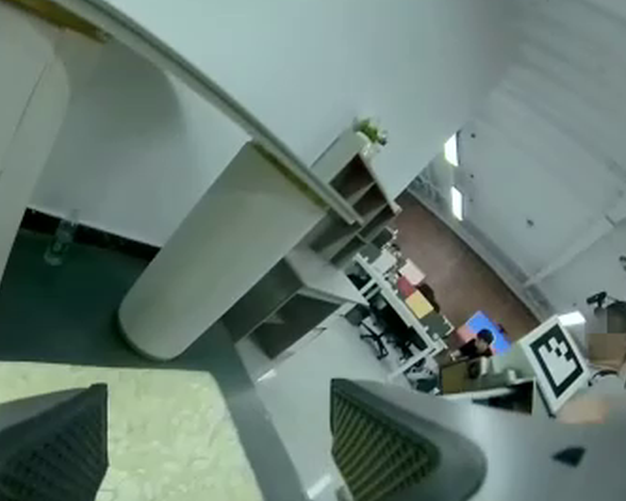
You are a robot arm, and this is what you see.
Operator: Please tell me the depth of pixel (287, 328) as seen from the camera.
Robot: around 1818 mm
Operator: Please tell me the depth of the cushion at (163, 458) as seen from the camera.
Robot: around 251 mm
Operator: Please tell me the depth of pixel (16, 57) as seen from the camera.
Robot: around 163 mm
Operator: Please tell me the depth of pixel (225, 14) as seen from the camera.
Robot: around 665 mm
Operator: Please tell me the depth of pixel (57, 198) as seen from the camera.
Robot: around 673 mm
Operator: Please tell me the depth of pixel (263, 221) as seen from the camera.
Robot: around 658 mm
